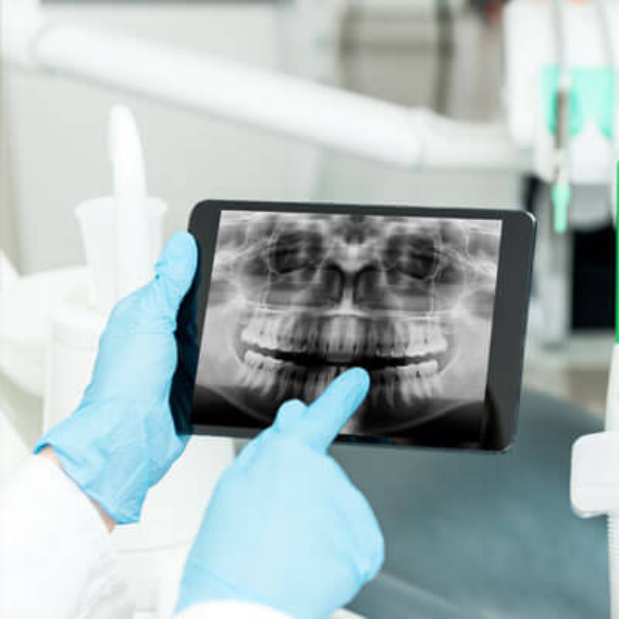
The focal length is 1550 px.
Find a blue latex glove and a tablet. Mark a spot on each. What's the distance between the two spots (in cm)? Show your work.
Blue latex glove: pixel (130, 393), depth ≈ 90.9 cm
Tablet: pixel (356, 316), depth ≈ 94.2 cm
Difference across the image ≈ 13.8 cm
Depth difference = 94.2 - 90.9 = 3.3 cm
Total distance = sqrt(difference across the image^2 + depth difference^2) = sqrt(13.8^2 + 3.3^2) = 14.2 cm
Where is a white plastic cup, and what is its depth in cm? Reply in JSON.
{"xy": [107, 245], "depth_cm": 99.9}
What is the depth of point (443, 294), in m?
0.937
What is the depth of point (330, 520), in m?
0.828
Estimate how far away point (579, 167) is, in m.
1.190
